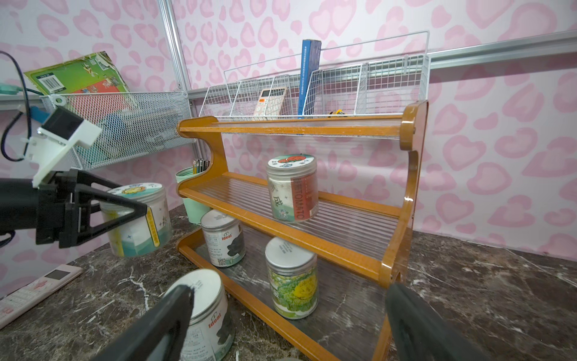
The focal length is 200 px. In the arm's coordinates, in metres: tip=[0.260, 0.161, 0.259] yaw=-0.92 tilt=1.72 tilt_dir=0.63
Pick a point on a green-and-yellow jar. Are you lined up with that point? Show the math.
Green-and-yellow jar: pixel (292, 278)
Spot straight below the gripper: below the image
Gap right in the image ~ -0.007 m
Gap up in the image ~ 0.171 m
Image right, in the arm's axes = (cos(yaw), sin(yaw)) = (cos(-0.92), sin(-0.92)) = (0.606, -0.796)
Image up, in the arm's axes = (-sin(yaw), cos(yaw)) = (0.796, 0.606)
Move = gap right * image right + gap up * image up = -0.007 * (0.606, -0.796) + 0.171 * (0.796, 0.606) = (0.132, 0.109) m
New position = tip + move = (0.260, 0.161) + (0.132, 0.109) = (0.392, 0.270) m
Length of the move = sqrt(0.132**2 + 0.109**2) = 0.171 m
Lined up (within 0.02 m)? 0.171 >= 0.02, so no
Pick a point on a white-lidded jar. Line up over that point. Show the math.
White-lidded jar: pixel (222, 237)
Spot straight below the gripper: below the image
Gap right in the image ~ -0.153 m
Gap up in the image ~ 0.299 m
Image right, in the arm's axes = (cos(yaw), sin(yaw)) = (cos(-0.92), sin(-0.92)) = (0.606, -0.796)
Image up, in the arm's axes = (-sin(yaw), cos(yaw)) = (0.796, 0.606)
Move = gap right * image right + gap up * image up = -0.153 * (0.606, -0.796) + 0.299 * (0.796, 0.606) = (0.145, 0.303) m
New position = tip + move = (0.260, 0.161) + (0.145, 0.303) = (0.405, 0.464) m
Length of the move = sqrt(0.145**2 + 0.303**2) = 0.336 m
Lined up before the move (within 0.02 m)? 0.336 >= 0.02, so no
